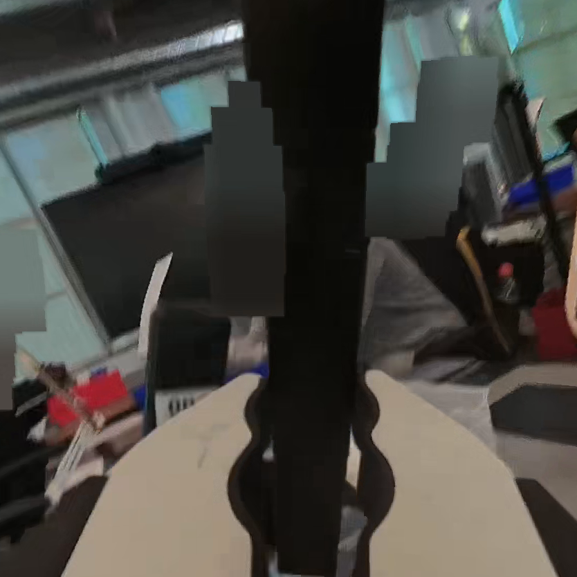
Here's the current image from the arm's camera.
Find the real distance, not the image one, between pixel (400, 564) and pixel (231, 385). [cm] Roughly 5.7 cm.
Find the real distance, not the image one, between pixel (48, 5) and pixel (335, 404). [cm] Roughly 400.4 cm.
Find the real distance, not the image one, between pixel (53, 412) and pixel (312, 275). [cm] Roughly 221.4 cm.
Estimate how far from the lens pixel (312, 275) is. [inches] Roughly 4.2 in.
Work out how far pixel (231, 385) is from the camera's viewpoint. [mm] Roughly 117 mm.
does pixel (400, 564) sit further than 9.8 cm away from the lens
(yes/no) No.
